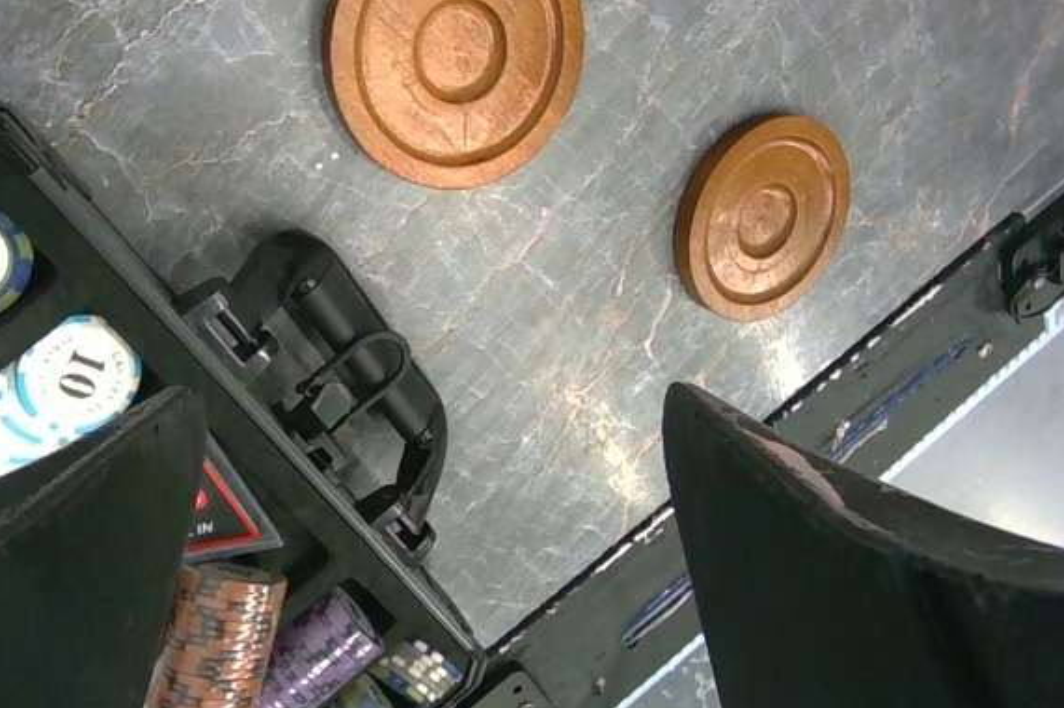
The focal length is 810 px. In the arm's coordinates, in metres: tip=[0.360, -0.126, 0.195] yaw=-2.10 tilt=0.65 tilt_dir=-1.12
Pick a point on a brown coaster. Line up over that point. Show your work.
Brown coaster: at (457, 38)
Where the gripper would land: (245, 191)
Error right in the picture ≈ 0.086 m
Error up in the picture ≈ 0.055 m
Picture right, in the arm's axes = (cos(yaw), sin(yaw)) = (cos(-2.10), sin(-2.10)) = (-0.505, -0.863)
Picture up, in the arm's axes = (-sin(yaw), cos(yaw)) = (0.863, -0.505)
Move = error right · picture right + error up · picture up = 0.086 · (-0.505, -0.863) + 0.055 · (0.863, -0.505) = (0.004, -0.102) m
New position = tip + move = (0.360, -0.126) + (0.004, -0.102) = (0.364, -0.228) m
Length of the move = √(0.004² + (-0.102)²) = 0.102 m
Lined up to begin with (within 0.02 m)? 0.102 ≥ 0.02, so no
